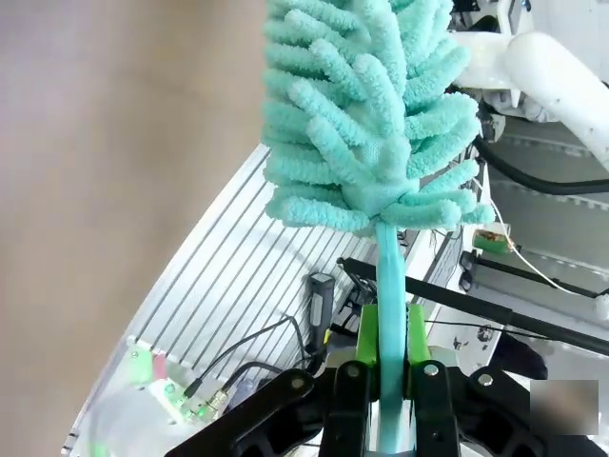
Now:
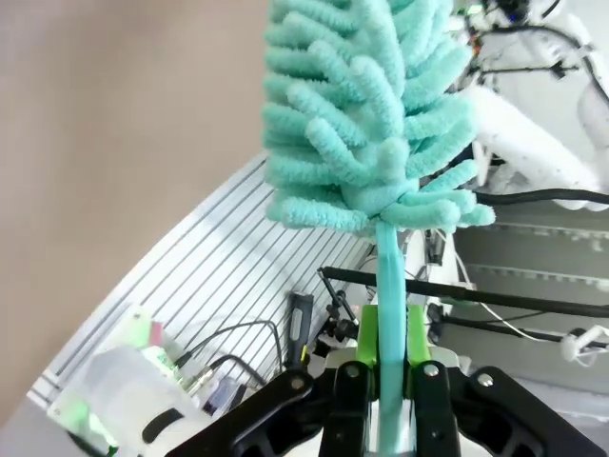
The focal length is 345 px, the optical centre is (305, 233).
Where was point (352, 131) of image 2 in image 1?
moved
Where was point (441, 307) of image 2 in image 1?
[473, 251]
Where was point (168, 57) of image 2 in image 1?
[76, 73]
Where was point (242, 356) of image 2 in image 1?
[259, 353]
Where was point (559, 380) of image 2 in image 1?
[585, 314]
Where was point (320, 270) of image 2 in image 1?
[340, 262]
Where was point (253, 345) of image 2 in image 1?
[271, 338]
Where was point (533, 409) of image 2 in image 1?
on the gripper
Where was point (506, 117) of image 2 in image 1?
[573, 77]
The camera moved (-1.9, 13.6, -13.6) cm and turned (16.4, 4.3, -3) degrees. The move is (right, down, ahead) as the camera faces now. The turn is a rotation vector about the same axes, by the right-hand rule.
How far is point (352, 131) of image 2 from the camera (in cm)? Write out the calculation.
Same point in image 1: it moved, so can't triangulate
Depth by eye ~ 10.9 cm
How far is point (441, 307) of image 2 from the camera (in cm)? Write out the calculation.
Same point in image 1: (473, 251)
Lens distortion: too large to triangulate
Depth by eye ~ 124.0 cm
